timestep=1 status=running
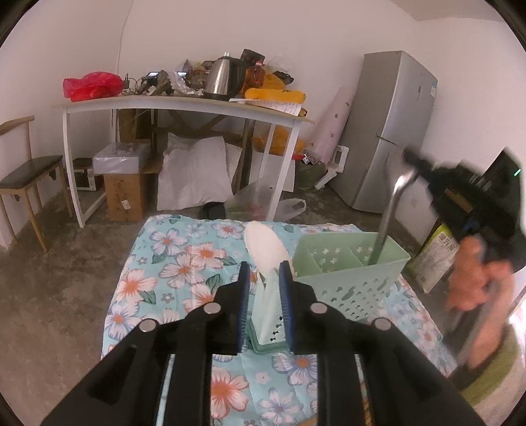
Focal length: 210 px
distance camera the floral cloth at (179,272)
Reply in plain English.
I'd estimate 28.9 centimetres.
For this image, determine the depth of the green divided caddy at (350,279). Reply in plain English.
I'd say 18.4 centimetres.
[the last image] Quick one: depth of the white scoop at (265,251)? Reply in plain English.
It's 16.2 centimetres away.
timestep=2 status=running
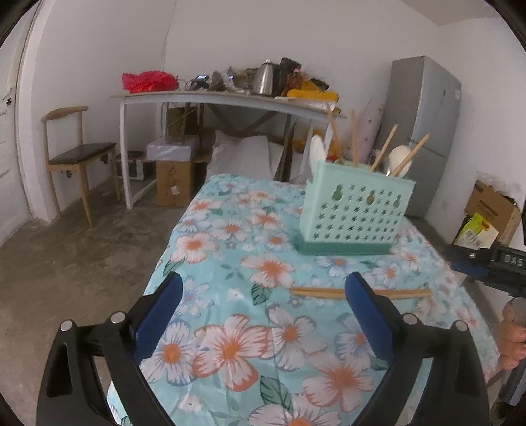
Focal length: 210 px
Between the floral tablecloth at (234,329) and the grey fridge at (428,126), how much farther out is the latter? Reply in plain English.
About 115.5 centimetres further away.
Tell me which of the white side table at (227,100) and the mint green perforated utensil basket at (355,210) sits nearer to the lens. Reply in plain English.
The mint green perforated utensil basket sits closer.
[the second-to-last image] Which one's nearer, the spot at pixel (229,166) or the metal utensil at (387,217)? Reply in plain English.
Closer: the metal utensil at (387,217)
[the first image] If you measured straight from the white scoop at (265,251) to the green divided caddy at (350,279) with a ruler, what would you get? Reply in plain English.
It comes to 9.1 centimetres.
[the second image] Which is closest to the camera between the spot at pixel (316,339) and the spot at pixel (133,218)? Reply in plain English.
Closer: the spot at pixel (316,339)
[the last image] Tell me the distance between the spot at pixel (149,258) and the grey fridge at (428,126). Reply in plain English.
The distance is about 229.3 centimetres.
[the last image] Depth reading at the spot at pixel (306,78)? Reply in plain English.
Maybe 160.2 centimetres.
